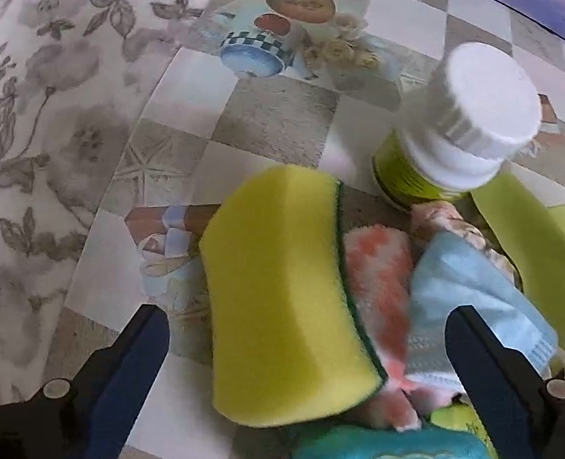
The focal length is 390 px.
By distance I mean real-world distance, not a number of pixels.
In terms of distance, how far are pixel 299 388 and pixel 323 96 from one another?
0.606 ft

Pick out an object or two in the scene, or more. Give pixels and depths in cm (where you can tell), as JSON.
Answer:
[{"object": "yellow sponge", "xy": [287, 295], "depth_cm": 12.6}, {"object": "white-capped bottle", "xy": [464, 126], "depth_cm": 13.1}, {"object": "fluffy pink cloth", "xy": [379, 276], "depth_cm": 14.8}, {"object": "blue face mask", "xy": [470, 295]}]

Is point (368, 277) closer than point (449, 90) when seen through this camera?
No

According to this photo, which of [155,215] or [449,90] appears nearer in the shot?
[449,90]

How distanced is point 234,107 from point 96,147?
9.2cm

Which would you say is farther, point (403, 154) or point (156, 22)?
point (156, 22)

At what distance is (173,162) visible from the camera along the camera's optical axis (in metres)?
0.220

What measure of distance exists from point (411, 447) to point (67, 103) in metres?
0.273

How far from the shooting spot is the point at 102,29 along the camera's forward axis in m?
0.239

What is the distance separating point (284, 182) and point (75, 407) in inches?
4.01

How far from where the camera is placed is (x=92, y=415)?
0.218ft

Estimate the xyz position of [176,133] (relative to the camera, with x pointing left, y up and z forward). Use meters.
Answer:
(0.065, 0.058, 0.224)

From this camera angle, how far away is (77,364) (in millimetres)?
189

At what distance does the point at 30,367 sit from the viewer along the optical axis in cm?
18.4

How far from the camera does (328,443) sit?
118mm

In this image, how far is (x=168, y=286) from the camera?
203mm

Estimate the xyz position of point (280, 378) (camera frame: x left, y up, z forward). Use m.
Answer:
(0.001, -0.050, 0.121)

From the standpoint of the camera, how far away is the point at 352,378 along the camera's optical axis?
0.115 metres
